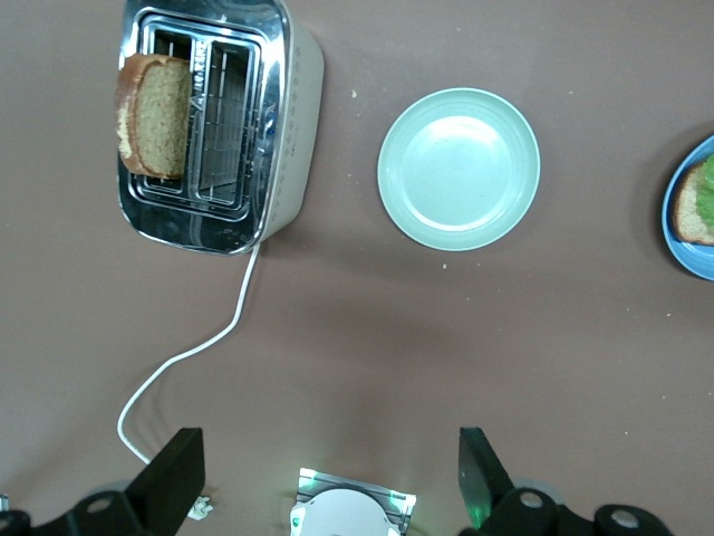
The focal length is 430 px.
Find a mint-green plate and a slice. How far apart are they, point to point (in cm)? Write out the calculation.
Mint-green plate: at (460, 156), depth: about 54.7 cm
Slice: at (154, 80), depth: about 36.0 cm
Difference across the image: about 29.9 cm
Depth difference = 54.7 - 36.0 = 18.7 cm
Total distance = sqrt(difference across the image^2 + depth difference^2) = sqrt(29.9^2 + 18.7^2) = 35.3 cm
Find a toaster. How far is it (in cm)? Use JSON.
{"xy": [257, 64], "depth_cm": 37.2}
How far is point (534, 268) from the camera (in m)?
0.586
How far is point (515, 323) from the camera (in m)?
0.611
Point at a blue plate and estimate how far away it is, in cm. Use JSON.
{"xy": [695, 257], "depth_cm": 55.1}
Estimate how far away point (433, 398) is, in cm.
65.7
